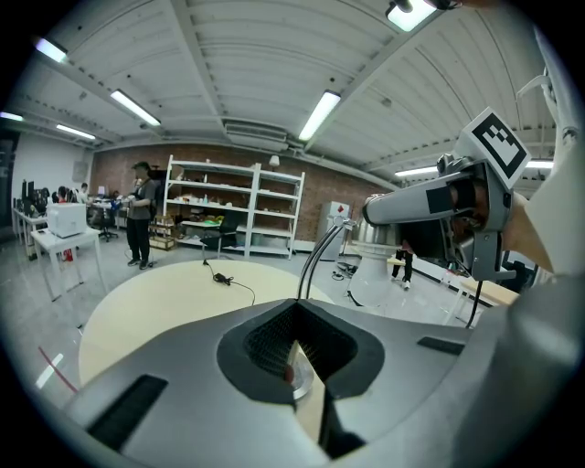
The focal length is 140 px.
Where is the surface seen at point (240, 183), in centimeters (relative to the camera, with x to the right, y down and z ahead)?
(-126.2, -117.5, 305.9)

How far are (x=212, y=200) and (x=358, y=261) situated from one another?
401.8 centimetres

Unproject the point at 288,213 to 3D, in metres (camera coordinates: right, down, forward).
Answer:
(-0.140, -0.475, 3.372)

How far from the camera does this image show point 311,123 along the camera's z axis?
5.613 feet

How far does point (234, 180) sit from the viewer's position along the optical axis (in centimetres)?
301.2

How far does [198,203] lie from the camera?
8.150 feet

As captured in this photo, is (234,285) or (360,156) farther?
(360,156)

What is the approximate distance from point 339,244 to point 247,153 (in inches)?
126.81

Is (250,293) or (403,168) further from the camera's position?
(403,168)

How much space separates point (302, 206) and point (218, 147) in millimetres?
2581

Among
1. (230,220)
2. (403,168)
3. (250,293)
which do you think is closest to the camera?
(250,293)

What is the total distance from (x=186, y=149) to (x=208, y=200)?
1.596 m

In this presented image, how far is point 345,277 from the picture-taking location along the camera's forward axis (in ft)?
8.473

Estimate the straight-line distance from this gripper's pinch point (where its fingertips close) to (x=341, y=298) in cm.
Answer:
207.9

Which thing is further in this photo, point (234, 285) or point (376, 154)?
point (376, 154)

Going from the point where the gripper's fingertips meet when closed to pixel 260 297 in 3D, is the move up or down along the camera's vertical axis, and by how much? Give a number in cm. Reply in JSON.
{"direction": "down", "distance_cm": 23.3}

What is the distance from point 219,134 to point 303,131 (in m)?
2.151

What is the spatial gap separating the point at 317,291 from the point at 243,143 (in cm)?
341.5

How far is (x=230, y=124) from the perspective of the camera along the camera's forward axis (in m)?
2.091

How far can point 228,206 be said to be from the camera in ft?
8.643

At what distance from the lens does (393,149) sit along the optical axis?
231.1 cm

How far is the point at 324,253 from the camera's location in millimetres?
3341

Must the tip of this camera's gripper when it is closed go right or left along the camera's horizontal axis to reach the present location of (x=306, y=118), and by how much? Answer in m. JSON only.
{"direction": "right", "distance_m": 0.216}

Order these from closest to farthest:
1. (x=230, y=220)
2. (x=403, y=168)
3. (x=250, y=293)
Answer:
(x=250, y=293) → (x=230, y=220) → (x=403, y=168)

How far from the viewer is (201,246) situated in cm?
283.7

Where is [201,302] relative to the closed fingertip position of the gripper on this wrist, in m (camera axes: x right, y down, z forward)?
(-0.368, 0.218, 0.337)

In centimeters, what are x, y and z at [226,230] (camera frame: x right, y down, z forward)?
(-120.9, -3.3, 231.9)
